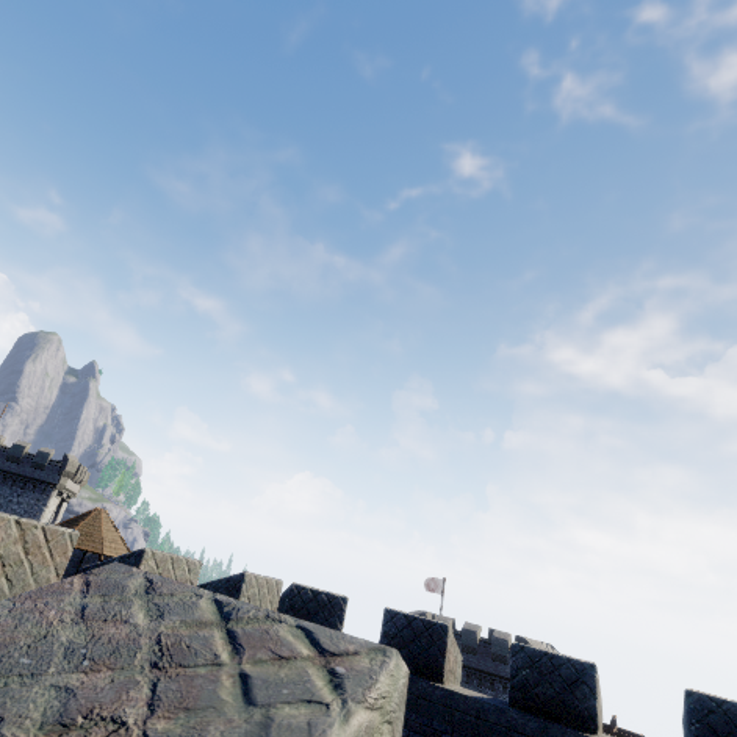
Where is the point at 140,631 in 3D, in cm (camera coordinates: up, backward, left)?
(-82, -159, 72)

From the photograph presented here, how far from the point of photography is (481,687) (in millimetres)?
45960

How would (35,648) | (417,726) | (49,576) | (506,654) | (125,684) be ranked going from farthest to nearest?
(506,654) → (417,726) → (49,576) → (35,648) → (125,684)

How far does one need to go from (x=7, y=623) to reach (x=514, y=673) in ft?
33.0

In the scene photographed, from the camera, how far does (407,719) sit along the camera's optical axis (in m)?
9.84

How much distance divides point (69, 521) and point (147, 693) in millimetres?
34820

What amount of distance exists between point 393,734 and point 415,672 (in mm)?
10099

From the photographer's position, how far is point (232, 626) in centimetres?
166

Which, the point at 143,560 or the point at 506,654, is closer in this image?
the point at 143,560

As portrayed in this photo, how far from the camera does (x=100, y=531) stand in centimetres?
2983

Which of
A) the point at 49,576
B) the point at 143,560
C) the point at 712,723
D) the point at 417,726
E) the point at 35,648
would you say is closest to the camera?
the point at 35,648

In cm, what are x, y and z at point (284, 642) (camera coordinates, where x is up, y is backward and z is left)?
(-82, -159, 27)

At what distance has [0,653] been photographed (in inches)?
55.3

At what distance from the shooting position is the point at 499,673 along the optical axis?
45.6 metres

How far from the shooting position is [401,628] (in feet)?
35.2

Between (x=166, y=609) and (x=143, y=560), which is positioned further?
(x=143, y=560)

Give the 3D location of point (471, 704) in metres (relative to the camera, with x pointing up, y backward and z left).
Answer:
(-5.78, -9.57, -1.68)

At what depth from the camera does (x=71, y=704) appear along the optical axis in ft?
4.01

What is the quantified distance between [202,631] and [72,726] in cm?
49

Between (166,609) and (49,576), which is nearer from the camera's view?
(166,609)

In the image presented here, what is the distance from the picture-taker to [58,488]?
50.3 metres

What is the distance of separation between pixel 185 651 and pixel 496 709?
9685mm

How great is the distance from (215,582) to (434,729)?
15.1 feet
